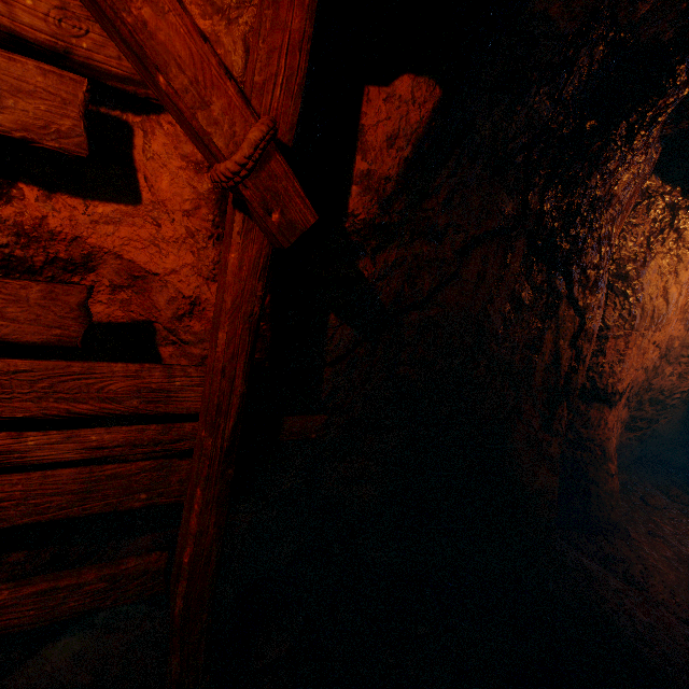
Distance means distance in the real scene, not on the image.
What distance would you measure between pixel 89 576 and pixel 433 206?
284cm

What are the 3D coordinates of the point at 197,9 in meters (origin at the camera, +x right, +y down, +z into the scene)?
(-0.54, -1.22, 1.26)

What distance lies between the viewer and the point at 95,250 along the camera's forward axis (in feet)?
5.21

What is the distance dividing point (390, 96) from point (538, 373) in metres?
2.93

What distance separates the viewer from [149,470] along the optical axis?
1633mm

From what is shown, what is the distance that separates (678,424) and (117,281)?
33.4 feet

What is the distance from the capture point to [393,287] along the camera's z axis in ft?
8.18

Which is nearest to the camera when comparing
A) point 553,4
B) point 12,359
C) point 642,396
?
point 12,359

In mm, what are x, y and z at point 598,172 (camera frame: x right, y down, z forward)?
(2083, -1411, 2830)

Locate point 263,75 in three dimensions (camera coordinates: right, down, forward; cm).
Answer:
(-28, -93, 119)

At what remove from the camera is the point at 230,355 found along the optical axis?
1.40 meters

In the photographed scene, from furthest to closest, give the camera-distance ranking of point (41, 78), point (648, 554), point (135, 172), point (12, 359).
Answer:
point (648, 554), point (135, 172), point (12, 359), point (41, 78)

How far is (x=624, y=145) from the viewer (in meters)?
2.78

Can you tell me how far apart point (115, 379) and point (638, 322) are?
18.3ft

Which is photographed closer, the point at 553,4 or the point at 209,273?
the point at 209,273

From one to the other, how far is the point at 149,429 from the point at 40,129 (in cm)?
120

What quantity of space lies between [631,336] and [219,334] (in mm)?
5073

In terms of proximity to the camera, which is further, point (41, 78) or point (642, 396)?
point (642, 396)

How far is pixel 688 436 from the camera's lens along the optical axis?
297 inches

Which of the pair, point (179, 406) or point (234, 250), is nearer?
point (234, 250)

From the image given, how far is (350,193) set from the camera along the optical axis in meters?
1.91

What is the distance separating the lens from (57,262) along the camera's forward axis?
1.56 meters

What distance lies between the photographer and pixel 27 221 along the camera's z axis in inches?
56.9
